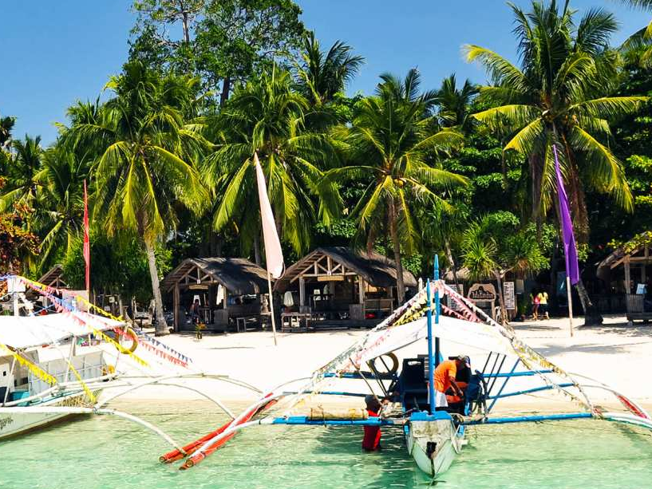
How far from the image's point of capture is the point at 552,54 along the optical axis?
94.7ft

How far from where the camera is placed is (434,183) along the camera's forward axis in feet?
109

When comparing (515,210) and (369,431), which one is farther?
(515,210)

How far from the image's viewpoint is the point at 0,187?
4326 centimetres

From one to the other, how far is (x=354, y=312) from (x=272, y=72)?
14069 mm

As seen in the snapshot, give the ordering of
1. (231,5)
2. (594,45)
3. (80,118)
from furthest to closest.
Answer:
(231,5)
(80,118)
(594,45)

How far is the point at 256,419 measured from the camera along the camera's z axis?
43.2 feet

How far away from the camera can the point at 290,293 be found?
35053mm

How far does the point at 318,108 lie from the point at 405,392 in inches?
1062

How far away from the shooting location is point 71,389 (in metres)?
15.9

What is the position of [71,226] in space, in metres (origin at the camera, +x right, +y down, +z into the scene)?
(-10.97, -0.77, 38.49)

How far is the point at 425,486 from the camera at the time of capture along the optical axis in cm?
1197

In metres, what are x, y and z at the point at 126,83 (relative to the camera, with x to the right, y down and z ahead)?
(-7.52, -6.14, 34.04)

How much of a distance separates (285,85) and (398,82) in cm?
778

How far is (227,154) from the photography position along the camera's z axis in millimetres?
34946

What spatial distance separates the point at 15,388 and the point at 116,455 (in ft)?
8.70

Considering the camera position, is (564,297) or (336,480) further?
(564,297)

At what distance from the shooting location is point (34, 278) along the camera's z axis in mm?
39265

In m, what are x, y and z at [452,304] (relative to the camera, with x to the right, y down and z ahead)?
(3.69, 1.80, 28.65)

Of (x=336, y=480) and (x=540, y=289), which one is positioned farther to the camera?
(x=540, y=289)

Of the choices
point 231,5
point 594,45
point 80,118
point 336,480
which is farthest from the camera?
point 231,5

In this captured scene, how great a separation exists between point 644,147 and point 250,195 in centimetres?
1587

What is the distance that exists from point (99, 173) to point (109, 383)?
19.2 m
